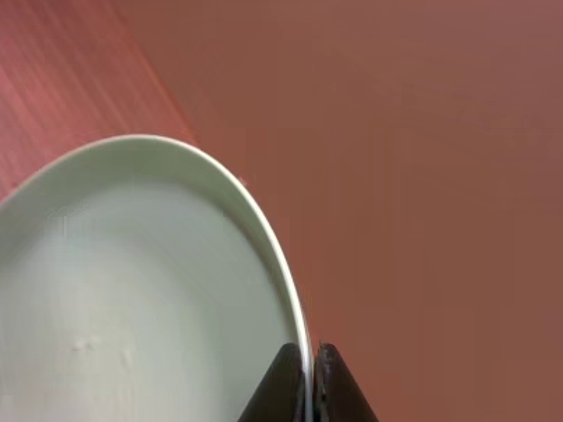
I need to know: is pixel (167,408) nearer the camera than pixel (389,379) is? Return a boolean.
true
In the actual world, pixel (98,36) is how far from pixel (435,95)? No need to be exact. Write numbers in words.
thirty-eight centimetres
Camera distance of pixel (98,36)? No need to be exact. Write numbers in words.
fifty-two centimetres
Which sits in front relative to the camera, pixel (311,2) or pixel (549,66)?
pixel (549,66)
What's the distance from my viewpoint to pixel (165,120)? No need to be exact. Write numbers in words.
fifty-two centimetres
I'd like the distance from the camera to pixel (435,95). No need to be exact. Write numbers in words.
thirty-nine centimetres
